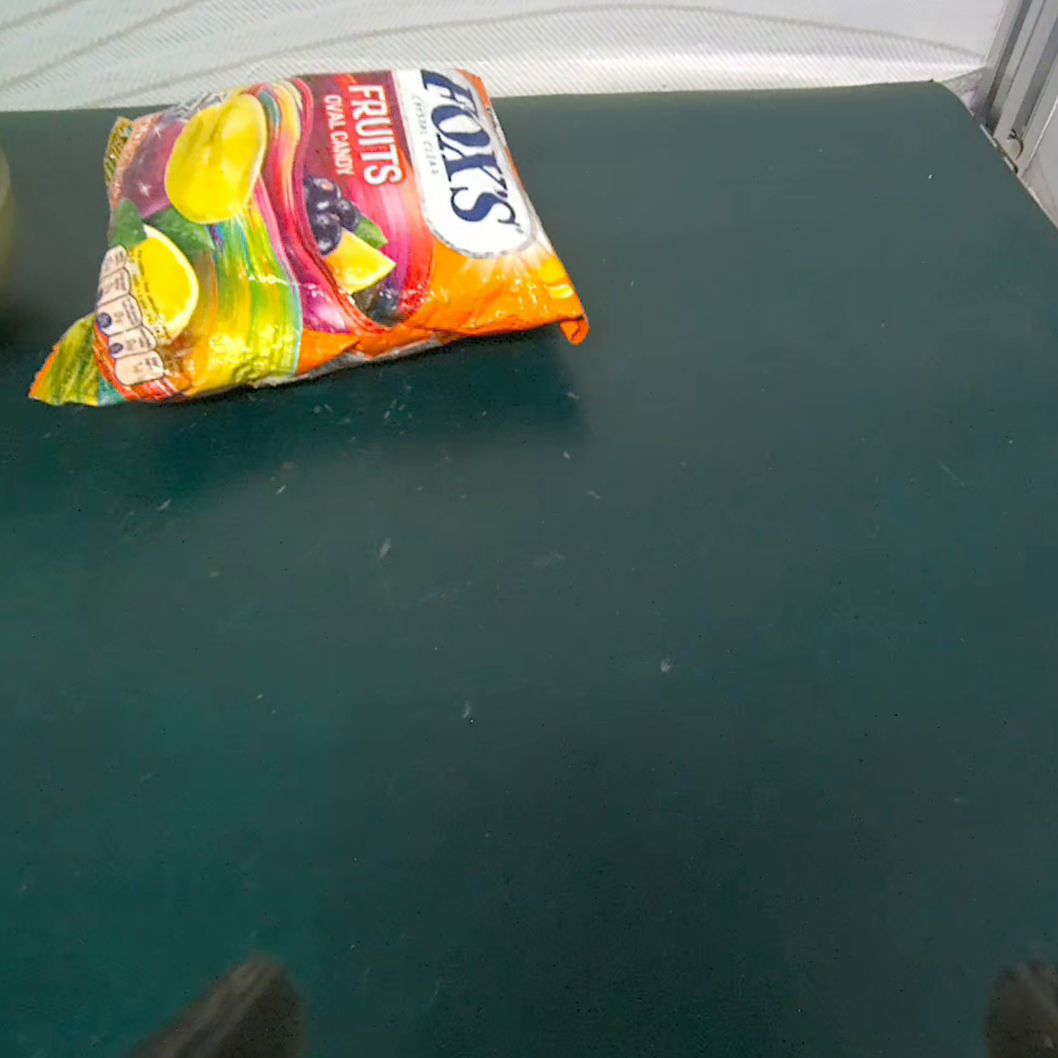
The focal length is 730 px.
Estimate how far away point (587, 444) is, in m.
0.24
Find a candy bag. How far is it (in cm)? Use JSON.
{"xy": [321, 215], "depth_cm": 22.4}
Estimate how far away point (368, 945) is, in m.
0.16
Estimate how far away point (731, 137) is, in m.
0.35
